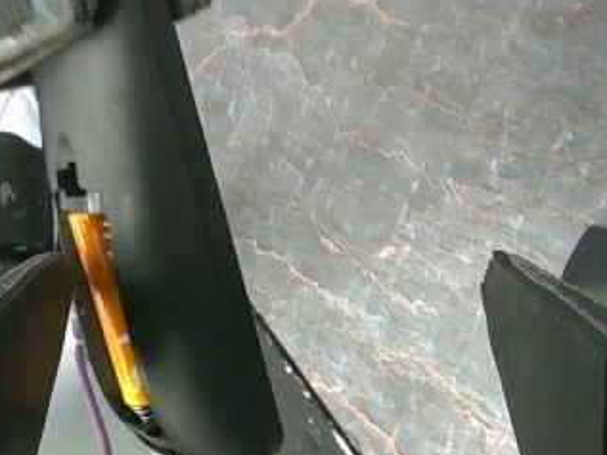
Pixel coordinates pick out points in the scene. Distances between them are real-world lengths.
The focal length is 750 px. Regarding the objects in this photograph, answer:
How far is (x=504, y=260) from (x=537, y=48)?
0.218 metres

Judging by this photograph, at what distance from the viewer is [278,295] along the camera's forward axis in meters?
0.431

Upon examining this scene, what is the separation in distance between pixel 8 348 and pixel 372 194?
28.7 centimetres

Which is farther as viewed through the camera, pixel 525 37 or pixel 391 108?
pixel 391 108

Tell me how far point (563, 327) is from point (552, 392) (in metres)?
0.012

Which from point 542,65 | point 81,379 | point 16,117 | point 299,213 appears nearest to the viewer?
point 542,65

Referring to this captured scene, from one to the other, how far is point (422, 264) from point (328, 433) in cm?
10.2

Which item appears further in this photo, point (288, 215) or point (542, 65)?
point (288, 215)

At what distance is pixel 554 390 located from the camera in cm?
11.6

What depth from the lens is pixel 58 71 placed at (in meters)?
0.135

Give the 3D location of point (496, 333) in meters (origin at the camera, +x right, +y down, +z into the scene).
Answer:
(0.037, 0.020, 0.146)

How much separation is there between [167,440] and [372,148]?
0.874 ft

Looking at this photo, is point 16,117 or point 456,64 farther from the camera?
point 16,117

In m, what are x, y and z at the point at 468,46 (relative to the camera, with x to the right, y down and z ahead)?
(0.079, -0.087, 0.358)

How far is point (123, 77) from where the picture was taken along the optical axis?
0.418 feet

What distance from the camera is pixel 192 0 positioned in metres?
0.129

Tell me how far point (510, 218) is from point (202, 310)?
22.4 cm

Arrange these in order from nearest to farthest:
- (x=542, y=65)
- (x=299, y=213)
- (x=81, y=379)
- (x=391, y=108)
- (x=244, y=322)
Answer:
(x=244, y=322)
(x=542, y=65)
(x=391, y=108)
(x=299, y=213)
(x=81, y=379)

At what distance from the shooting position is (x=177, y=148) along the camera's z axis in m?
0.131

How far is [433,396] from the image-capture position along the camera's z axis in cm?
34.8

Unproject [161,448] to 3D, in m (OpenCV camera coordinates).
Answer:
(-0.029, 0.045, 0.153)

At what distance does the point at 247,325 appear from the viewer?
0.142 meters

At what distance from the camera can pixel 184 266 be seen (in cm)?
13.5
